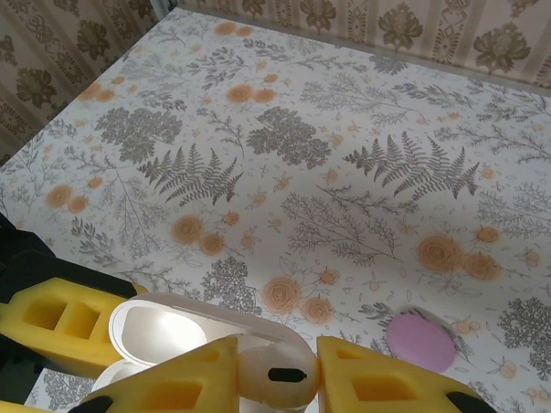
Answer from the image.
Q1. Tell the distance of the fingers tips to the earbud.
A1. 1.3 cm

